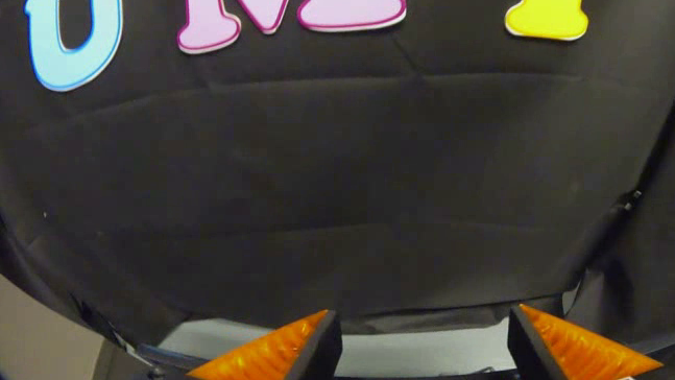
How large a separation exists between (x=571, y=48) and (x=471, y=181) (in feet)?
1.17

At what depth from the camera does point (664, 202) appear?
50.8cm

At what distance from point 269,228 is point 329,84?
1.256 ft

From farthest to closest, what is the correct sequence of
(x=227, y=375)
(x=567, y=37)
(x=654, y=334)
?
1. (x=654, y=334)
2. (x=567, y=37)
3. (x=227, y=375)

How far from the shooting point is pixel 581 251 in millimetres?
768

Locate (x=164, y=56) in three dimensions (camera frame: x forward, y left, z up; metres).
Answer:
(0.505, 0.322, 0.253)

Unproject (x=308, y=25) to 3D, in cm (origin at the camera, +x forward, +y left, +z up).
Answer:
(46.9, 5.9, 28.3)

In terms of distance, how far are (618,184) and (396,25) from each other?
663 mm

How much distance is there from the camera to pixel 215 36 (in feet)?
1.59

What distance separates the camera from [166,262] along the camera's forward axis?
844mm

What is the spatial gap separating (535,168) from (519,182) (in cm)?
4.9

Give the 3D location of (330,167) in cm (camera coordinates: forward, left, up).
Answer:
(63.9, 1.5, 4.7)

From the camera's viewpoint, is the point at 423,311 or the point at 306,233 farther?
the point at 423,311

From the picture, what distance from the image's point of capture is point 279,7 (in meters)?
0.45

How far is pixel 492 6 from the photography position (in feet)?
1.37

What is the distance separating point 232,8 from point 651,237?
1.03 metres

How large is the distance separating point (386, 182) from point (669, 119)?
25.52 inches

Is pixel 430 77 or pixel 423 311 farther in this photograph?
pixel 423 311

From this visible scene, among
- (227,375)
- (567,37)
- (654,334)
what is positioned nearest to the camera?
(227,375)

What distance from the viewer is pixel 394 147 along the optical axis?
60.5 cm

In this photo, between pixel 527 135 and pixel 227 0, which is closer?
pixel 227 0

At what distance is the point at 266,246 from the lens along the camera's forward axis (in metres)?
0.78

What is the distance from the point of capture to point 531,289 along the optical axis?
895 millimetres
